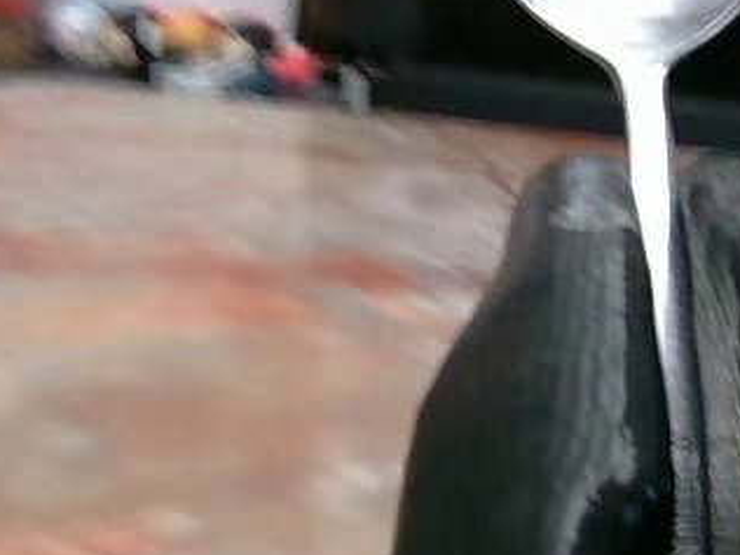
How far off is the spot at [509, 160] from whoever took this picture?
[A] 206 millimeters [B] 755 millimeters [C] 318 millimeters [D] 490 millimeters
B
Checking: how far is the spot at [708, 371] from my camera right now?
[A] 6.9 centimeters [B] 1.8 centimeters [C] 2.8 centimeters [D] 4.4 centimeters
A
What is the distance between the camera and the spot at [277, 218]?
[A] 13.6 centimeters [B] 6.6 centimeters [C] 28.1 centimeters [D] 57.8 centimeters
D
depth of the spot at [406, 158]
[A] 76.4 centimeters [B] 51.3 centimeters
A
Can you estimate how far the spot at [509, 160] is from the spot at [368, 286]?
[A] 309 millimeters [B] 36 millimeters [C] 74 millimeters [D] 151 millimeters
A
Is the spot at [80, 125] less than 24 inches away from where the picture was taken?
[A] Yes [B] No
B
